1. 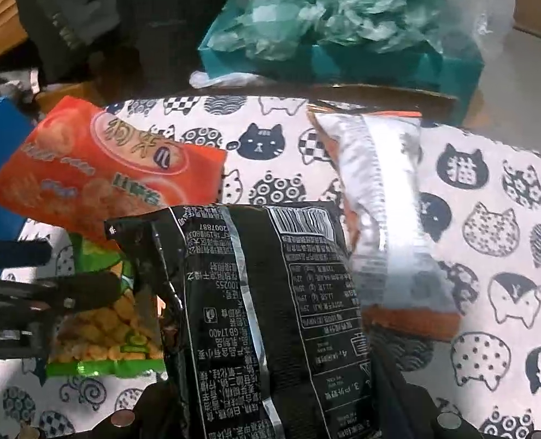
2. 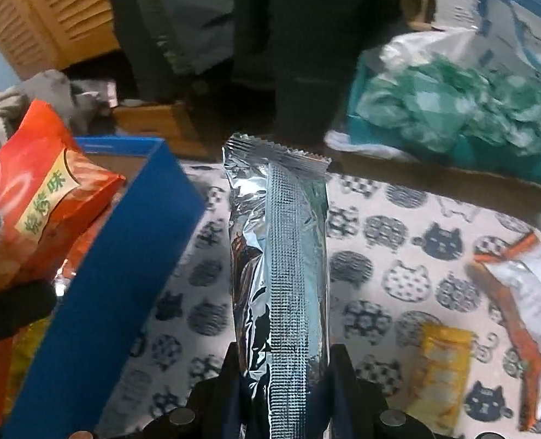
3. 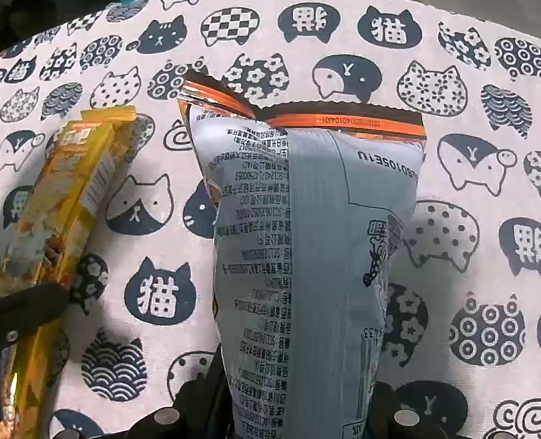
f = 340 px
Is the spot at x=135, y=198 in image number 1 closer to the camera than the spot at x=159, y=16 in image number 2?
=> yes
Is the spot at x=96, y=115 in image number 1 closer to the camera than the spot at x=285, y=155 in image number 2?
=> no
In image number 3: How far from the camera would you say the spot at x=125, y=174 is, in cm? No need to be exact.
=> 18 centimetres
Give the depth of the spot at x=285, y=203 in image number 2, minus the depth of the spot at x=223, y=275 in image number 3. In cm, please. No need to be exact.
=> 4 centimetres
